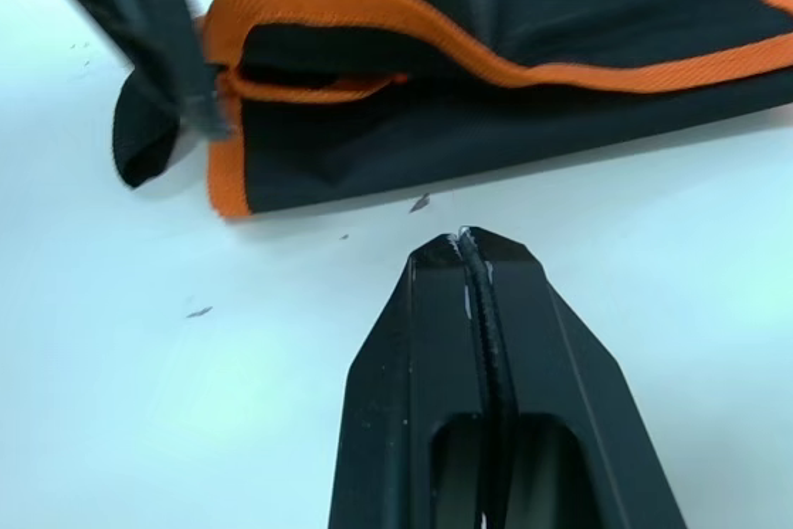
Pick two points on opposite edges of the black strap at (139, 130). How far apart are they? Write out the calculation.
Real size ≈ 1.8 cm
Opposite edges: (114, 127), (177, 135)
Apparent size = √((177 - 114)² + (135 - 127)²) = 64 px
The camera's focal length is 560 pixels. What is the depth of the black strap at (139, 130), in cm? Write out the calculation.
Distance = focal length × real size / apparent size = 560 × 1.8 / 64 = 15.8 cm
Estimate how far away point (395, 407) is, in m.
0.060
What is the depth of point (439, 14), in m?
0.128
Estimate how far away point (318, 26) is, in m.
0.131
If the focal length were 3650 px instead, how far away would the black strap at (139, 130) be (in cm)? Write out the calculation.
Distance = focal length × real size / apparent size = 3650 × 1.8 / 64 = 102.7 cm
